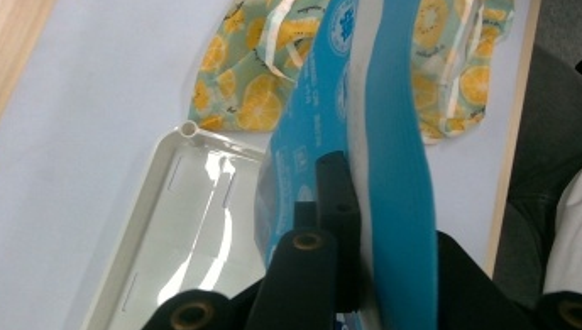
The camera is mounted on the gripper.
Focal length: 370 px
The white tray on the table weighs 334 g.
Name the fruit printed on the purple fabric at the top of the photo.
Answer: The fabric is pale green and yellow, not purple; it has citrus slices on it.
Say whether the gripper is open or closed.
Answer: The gripper looks closed on a blue and white packet.
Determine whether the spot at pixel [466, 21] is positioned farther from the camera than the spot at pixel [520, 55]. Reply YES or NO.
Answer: NO
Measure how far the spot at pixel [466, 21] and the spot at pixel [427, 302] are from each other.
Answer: 32.7 centimeters
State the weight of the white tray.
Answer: The white tray weighs 334 g.
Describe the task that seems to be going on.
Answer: The gripper seems to be moving a packet over a table, perhaps to or from the tray or the patterned fabric.
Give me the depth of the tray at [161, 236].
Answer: 35.3 centimeters
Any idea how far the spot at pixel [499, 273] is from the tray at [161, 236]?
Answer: 41.5 centimeters
